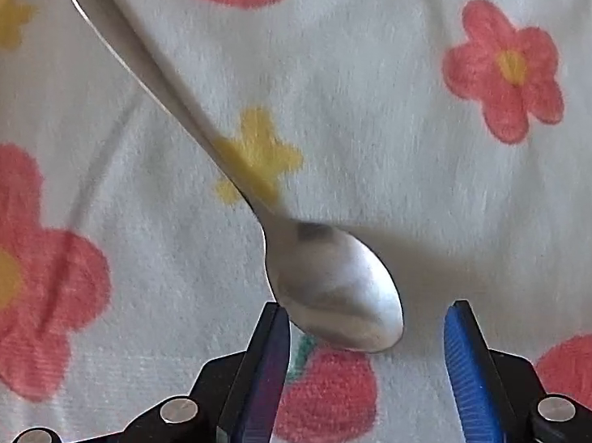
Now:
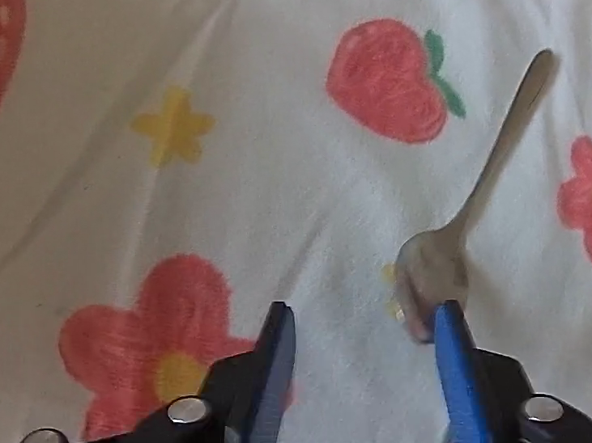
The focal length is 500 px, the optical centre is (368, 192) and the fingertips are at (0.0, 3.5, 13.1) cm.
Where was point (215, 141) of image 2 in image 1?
[35, 28]
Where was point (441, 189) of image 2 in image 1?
[284, 55]
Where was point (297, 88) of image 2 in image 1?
out of view
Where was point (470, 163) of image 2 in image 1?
[323, 26]
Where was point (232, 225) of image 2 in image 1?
[46, 109]
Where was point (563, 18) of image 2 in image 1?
out of view
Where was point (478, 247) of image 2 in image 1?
[332, 120]
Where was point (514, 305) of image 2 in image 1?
[384, 190]
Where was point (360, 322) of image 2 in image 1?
[183, 207]
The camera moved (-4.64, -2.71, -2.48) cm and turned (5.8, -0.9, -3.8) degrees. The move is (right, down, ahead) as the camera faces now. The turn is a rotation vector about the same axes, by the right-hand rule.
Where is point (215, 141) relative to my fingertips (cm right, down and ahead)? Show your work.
Same point in image 1: (35, 28)
Lens distortion: too large to triangulate
Estimated depth ≈ 14.9 cm
Right of the camera ≈ -4.7 cm
Down from the camera ≈ -1.6 cm
Offset = (right, down, depth) - fingertips = (-4.7, -1.6, 14.9) - (0.0, 3.5, 13.1) = (-4.7, -5.1, 1.8) cm
If I closed now, would that point be between the fingertips? no
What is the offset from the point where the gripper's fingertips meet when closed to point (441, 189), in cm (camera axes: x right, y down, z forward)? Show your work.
Same point in image 1: (284, 55)
Lens distortion: small
With the camera's turn undone = (284, 55) rotated by (-5.8, 0.9, 3.8) degrees = (301, 104)
Parallax in x = 301 - 441 = -140 px
Pixels from centre = 301 - 368 = -67 px
Depth = (focal length × move right - pixels from centre × move ahead) / parallax = (500 × (-4.64) - (-67) × (-2.48)) / (-140) = (-2320 - 166.16) / (-140) = -2486.16 / (-140) = 17.8 cm
Right of the camera = (x - centre x) × depth / focal length = (441 - 368) × 17.8 / 500 = 2.6 cm
Down from the camera = (y - centre y) × depth / focal length = (189 - 192) × 17.8 / 500 = -0.1 cm
Offset = (right, down, depth) - fingertips = (2.6, -0.1, 17.8) - (0.0, 3.5, 13.1) = (2.6, -3.6, 4.7) cm
If I closed now, would that point be between the fingertips? no
